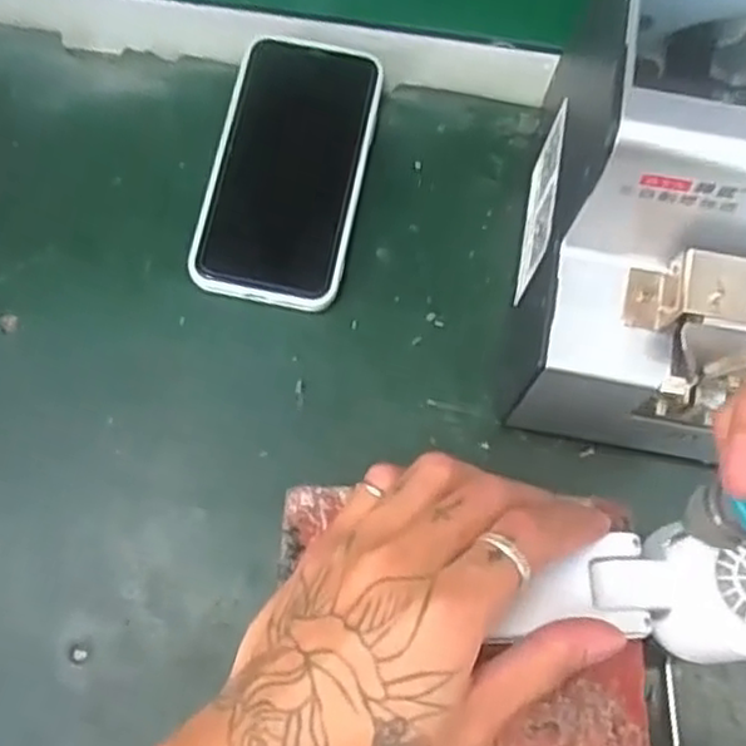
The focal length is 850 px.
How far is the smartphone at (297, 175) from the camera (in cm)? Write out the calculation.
Edges: (315, 43), (257, 303)
Physical span across the line of sight ≈ 13.5 cm
Span in pixels = sqrt((315 - 257)^2 + (303 - 43)^2) = 266 px
Distance = focal length * physical span / span in pixels = 850 * 13.5 / 266 = 43.1 cm
